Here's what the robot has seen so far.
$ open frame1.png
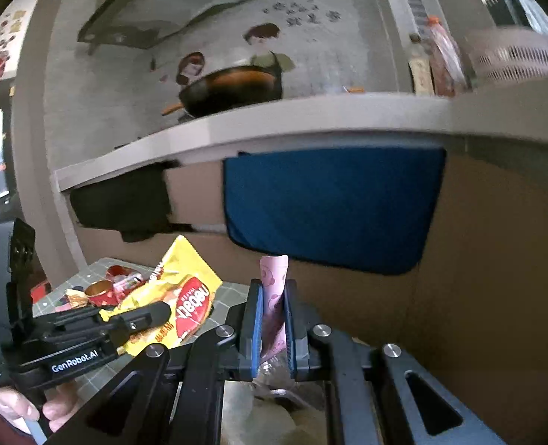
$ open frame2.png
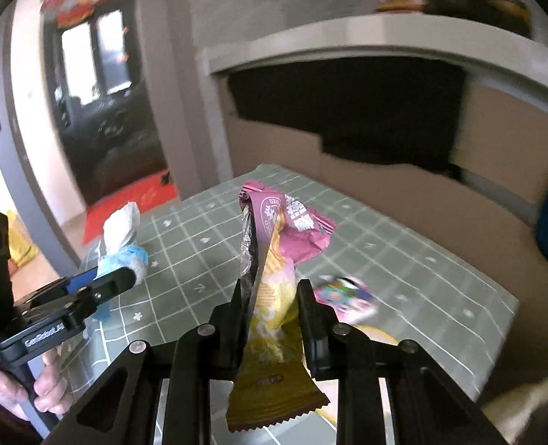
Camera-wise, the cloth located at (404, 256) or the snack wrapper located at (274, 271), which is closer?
snack wrapper
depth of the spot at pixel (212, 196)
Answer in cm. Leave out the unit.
49.5
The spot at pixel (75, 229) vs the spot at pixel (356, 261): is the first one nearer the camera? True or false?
False
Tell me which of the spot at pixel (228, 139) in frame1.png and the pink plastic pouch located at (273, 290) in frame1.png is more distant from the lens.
spot at pixel (228, 139) in frame1.png
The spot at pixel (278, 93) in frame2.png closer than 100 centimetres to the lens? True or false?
True
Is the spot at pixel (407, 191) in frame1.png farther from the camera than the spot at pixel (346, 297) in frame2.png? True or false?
True
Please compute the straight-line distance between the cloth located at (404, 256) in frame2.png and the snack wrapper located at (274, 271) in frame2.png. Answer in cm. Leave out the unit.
28.8
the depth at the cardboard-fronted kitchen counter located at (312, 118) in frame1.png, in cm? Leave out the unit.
30.4
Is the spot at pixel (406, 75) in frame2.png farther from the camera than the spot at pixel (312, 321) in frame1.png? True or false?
True
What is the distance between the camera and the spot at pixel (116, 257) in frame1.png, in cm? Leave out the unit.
68.3
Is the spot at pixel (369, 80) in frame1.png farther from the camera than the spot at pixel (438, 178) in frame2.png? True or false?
True
